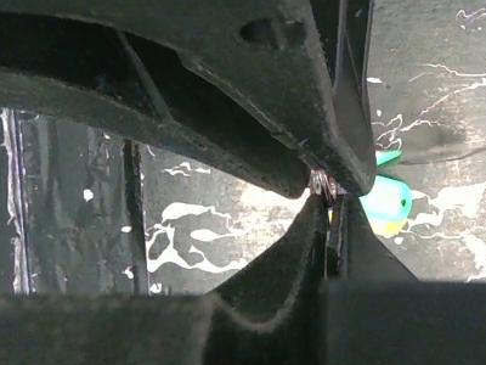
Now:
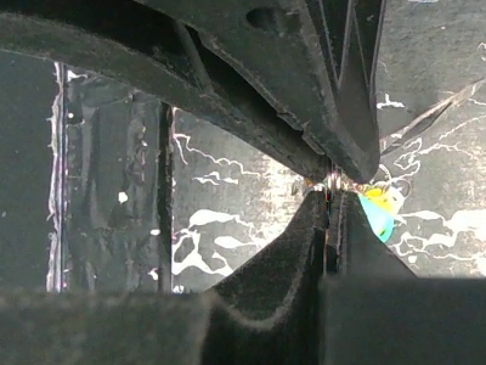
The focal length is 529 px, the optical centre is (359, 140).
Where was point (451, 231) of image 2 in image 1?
[437, 210]
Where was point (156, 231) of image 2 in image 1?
[127, 228]
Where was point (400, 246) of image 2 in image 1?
[386, 228]
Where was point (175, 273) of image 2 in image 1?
[151, 270]
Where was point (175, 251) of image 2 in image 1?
[149, 247]
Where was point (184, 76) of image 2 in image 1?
moved
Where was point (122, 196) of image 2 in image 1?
[87, 193]
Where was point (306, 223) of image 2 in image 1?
on the gripper
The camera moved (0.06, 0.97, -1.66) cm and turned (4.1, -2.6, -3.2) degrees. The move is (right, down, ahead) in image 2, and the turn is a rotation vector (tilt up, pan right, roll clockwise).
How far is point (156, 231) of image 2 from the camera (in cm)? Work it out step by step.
Same point in image 1: (127, 228)
Lens distortion: small
Corrected for the turn = (127, 228) rotated by (-4.1, 2.6, 3.2) degrees = (147, 253)
Shift in y = 253 − 231 = 22 px
Pixels from centre = 253 − 140 = 113 px
Depth = (focal length × move down − pixels from centre × move ahead) ÷ shift = (529 × 0.97 − 113 × (-1.66)) ÷ 22 = (513.13 − (-187.58)) ÷ 22 = 700.71 ÷ 22 = 31.9 cm
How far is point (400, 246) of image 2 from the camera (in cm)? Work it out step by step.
Same point in image 1: (386, 228)
Lens distortion: small
Corrected for the turn = (386, 228) rotated by (-4.1, 2.6, 3.2) degrees = (405, 270)
Shift in y = 270 − 246 = 24 px
Pixels from centre = 270 − 140 = 130 px
Depth = (focal length × move down − pixels from centre × move ahead) ÷ shift = (529 × 0.97 − 130 × (-1.66)) ÷ 24 = (513.13 − (-215.8)) ÷ 24 = 728.93 ÷ 24 = 30.4 cm
